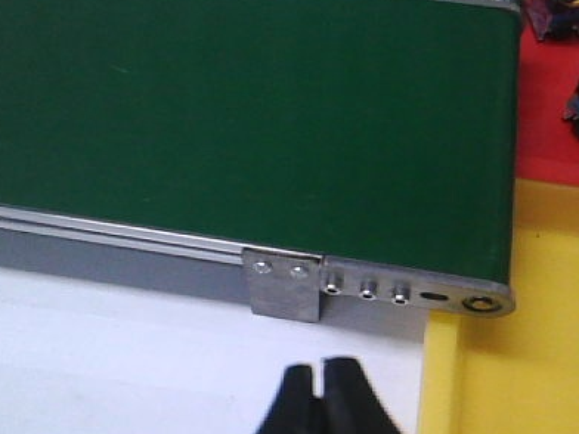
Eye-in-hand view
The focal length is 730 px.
Distance of the spot at (x=445, y=294) relative to the spot at (x=146, y=170) in cm?
approx 13.9 cm

Can you tell how far the spot at (x=146, y=170) is from the camera in cm?
Approximately 32.0 cm.

Now find how far the spot at (x=545, y=250) is from the spot at (x=210, y=406). (Unit: cm)
It's about 18.7 cm.

The spot at (x=564, y=312) is how far from the camera in cm?
Somewhere near 35.7 cm.

How much is the distance from the spot at (x=231, y=309) to the spot at (x=564, y=312) in cm?
Approximately 16.6 cm.

Is it the spot at (x=231, y=309) or the spot at (x=445, y=294) that's farther from the camera?
the spot at (x=231, y=309)

